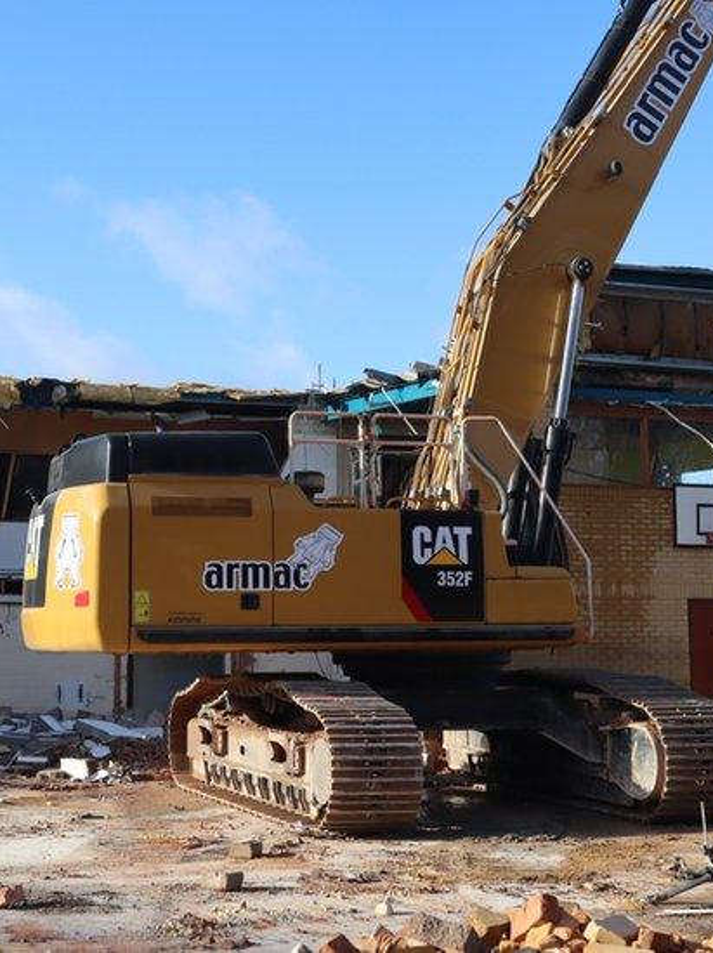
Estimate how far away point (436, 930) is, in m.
6.117
